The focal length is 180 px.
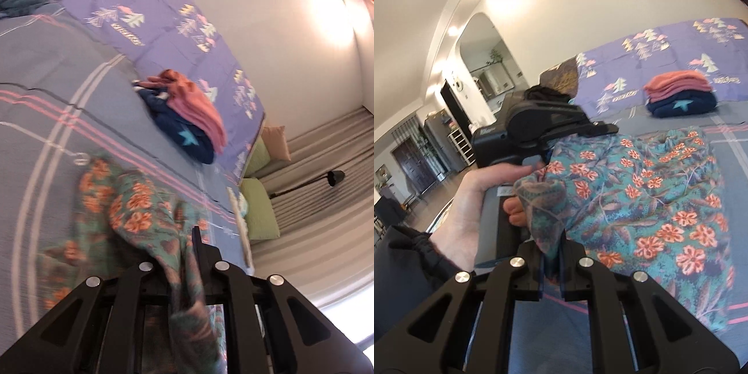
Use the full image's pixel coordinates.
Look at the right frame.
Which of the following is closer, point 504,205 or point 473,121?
point 504,205

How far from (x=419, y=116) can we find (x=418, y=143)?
783 mm

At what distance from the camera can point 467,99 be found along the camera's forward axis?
8.989 ft

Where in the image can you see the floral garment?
(651, 201)

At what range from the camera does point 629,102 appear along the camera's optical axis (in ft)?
2.515

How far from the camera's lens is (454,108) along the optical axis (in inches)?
126.50

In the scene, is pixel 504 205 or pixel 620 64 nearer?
pixel 504 205

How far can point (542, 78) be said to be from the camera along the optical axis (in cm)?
141.9

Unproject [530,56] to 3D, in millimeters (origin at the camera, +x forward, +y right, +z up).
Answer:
(1488, -304, 1381)

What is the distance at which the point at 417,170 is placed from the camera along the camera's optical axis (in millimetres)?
3773

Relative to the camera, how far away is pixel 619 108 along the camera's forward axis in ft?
2.618

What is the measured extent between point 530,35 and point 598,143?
6.077 ft

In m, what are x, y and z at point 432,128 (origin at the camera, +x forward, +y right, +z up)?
(3.385, -3.166, 1.451)

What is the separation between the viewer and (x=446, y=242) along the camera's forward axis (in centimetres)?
13.9

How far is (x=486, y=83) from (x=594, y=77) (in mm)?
3406

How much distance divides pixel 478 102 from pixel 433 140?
6.890ft

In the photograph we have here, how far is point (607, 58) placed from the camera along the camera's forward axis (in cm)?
99.4

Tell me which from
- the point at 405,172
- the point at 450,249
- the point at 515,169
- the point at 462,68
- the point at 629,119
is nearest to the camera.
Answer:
the point at 450,249
